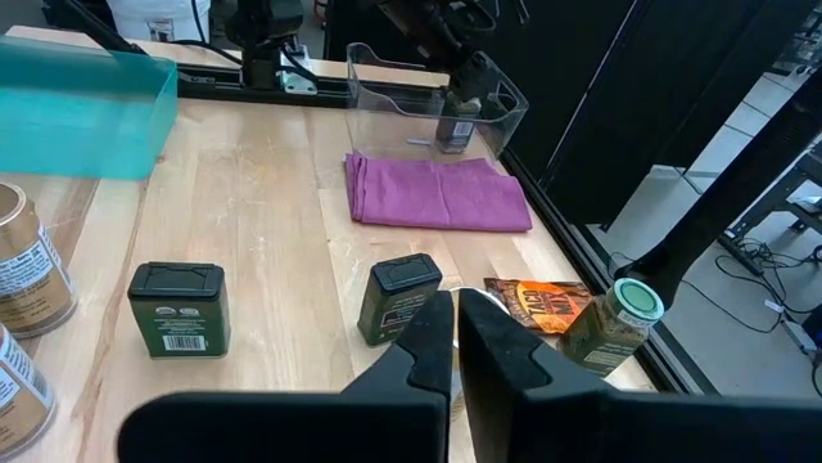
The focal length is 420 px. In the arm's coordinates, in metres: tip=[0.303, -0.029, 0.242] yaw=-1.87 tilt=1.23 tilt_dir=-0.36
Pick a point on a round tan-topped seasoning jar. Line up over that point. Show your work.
Round tan-topped seasoning jar: pixel (39, 302)
Going straight down, the gripper lands: below the image
Error right in the image: about -0.258 m
Error up in the image: about 0.125 m
Image right, in the arm's axes = (cos(yaw), sin(yaw)) = (cos(-1.87), sin(-1.87)) = (-0.295, -0.956)
Image up, in the arm's axes = (-sin(yaw), cos(yaw)) = (0.956, -0.295)
Move = error right * image right + error up * image up = -0.258 * (-0.295, -0.956) + 0.125 * (0.956, -0.295) = (0.196, 0.210) m
New position = tip + move = (0.303, -0.029) + (0.196, 0.210) = (0.499, 0.181) m
Length of the move = sqrt(0.196^2 + 0.210^2) = 0.287 m
Lined up before the move (within 0.02 m)? 0.287 >= 0.02, so no
